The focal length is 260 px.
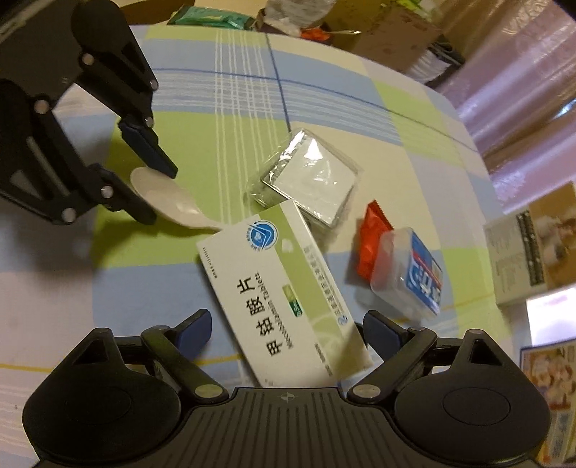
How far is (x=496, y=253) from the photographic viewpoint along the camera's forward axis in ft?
1.026

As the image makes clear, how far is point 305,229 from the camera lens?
15.7 cm

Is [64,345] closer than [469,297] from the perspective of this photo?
Yes

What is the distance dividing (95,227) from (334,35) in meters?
1.081

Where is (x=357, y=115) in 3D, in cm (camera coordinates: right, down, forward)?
(8.8, -16.6, 29.7)

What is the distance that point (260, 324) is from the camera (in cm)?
14.7

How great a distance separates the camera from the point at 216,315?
16.6 centimetres

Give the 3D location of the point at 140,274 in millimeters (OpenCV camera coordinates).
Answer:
(-93, 16, 154)

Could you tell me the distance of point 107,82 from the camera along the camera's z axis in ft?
0.321

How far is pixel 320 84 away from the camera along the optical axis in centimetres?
29.3

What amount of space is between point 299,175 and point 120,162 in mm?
137

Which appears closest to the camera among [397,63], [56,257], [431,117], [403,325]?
[56,257]

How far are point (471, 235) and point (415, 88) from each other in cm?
31.3

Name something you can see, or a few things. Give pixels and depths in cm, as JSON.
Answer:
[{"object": "box", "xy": [284, 295], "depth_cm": 14.9}, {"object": "spoon", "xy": [169, 202], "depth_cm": 16.4}]

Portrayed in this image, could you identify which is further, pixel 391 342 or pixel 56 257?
pixel 56 257

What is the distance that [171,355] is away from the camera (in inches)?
2.79

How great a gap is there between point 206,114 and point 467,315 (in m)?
0.355

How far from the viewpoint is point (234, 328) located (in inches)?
5.85
